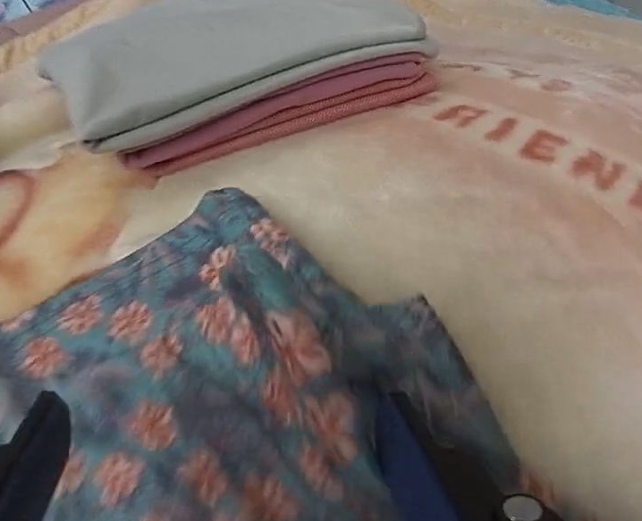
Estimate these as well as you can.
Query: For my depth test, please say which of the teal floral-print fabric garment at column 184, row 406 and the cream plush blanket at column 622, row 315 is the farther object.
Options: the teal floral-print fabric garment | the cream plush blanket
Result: the cream plush blanket
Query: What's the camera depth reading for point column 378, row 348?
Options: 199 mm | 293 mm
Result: 199 mm
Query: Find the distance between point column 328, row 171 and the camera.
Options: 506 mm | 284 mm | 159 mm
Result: 284 mm
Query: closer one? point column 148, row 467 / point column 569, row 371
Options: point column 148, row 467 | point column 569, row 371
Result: point column 148, row 467
